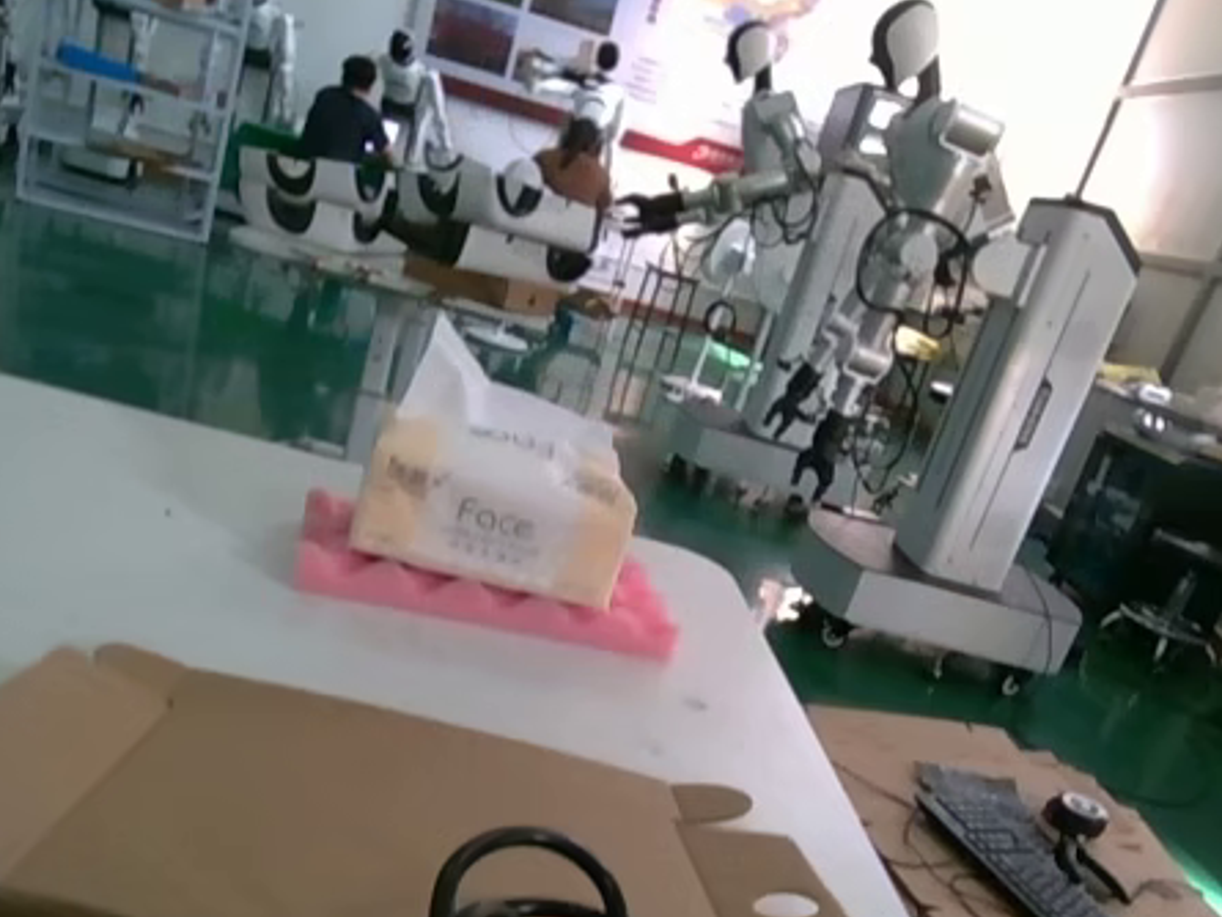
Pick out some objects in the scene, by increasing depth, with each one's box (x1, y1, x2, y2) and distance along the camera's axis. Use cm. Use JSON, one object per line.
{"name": "pink foam tray", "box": [294, 489, 678, 659], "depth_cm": 66.4}
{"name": "brown cardboard piece", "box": [404, 255, 563, 316], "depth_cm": 198.1}

